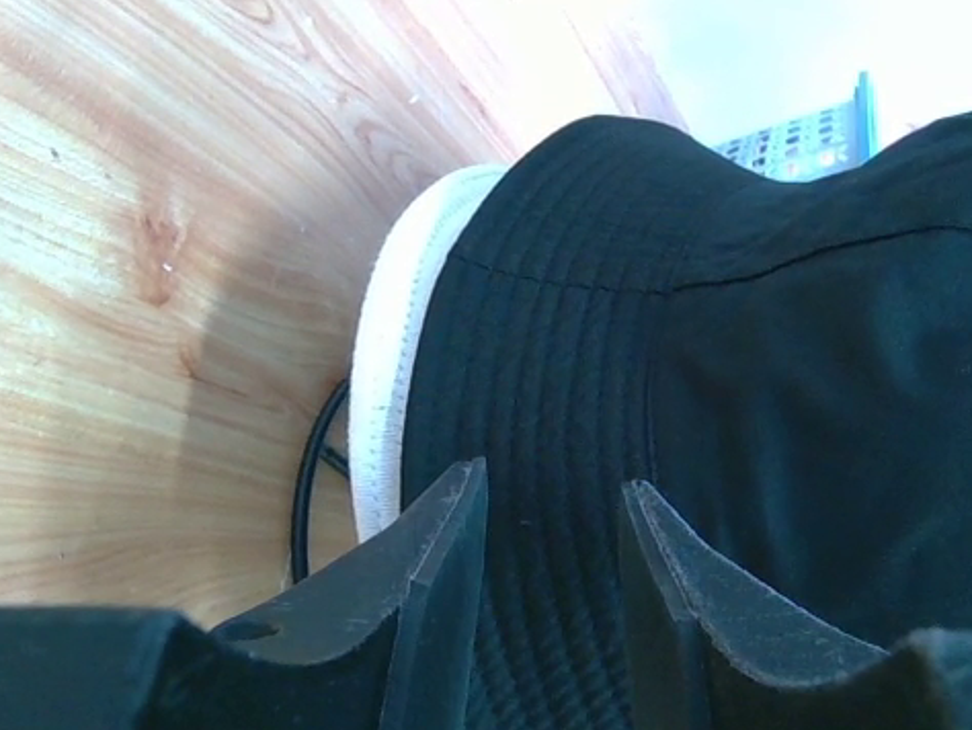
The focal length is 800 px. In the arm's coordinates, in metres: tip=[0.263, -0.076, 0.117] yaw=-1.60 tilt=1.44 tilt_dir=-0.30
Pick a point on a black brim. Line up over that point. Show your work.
Black brim: at (534, 359)
Going straight down, the gripper lands at: (130, 533)
Offset right in the image ~ 0.022 m
Offset up in the image ~ 0.039 m
Image right, in the arm's axes = (cos(yaw), sin(yaw)) = (cos(-1.60), sin(-1.60)) = (-0.029, -1.000)
Image up, in the arm's axes = (-sin(yaw), cos(yaw)) = (1.000, -0.029)
Move = offset right * image right + offset up * image up = 0.022 * (-0.029, -1.000) + 0.039 * (1.000, -0.029) = (0.038, -0.023) m
Goal = tip + move = (0.263, -0.076) + (0.038, -0.023) = (0.301, -0.099) m
Length of the move = sqrt(0.038**2 + (-0.023)**2) = 0.044 m
Lined up before the move (within 0.02 m)? 0.044 >= 0.02, so no
